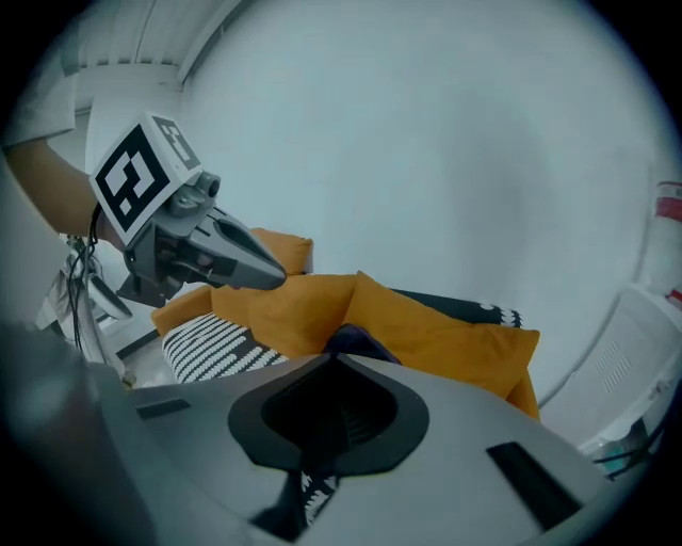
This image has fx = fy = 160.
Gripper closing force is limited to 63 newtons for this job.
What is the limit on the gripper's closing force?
The closing force is limited to 63 newtons.

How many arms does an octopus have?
Eight arms

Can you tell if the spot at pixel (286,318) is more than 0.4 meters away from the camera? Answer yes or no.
yes

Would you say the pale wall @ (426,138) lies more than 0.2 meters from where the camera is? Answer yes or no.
yes

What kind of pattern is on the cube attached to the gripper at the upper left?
Black-and-white square markers

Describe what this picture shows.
A wide fisheye view from a gripper shows a second grey gripper with a marker cube at a person's arm, with orange-yellow cushions and black-and-white patterned fabric in front of a pale wall.

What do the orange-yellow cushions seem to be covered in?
They seem to be covered in fabric.

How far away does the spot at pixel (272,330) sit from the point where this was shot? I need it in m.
0.604

